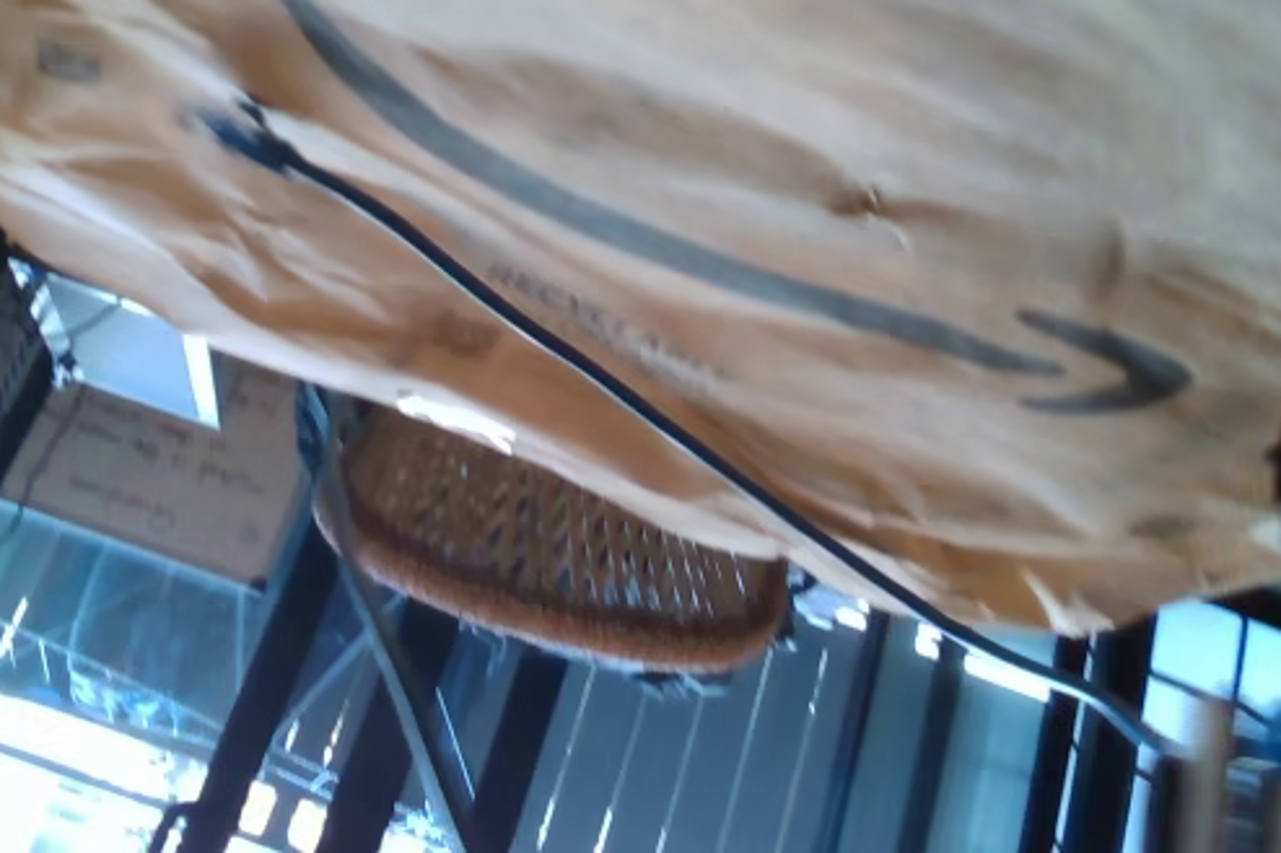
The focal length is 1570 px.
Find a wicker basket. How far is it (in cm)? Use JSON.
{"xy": [473, 530], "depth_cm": 159.7}
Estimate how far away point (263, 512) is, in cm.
254.4
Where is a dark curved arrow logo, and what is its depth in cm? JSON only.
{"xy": [1147, 374], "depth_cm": 43.8}
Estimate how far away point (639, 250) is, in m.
0.455
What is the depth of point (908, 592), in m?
0.601
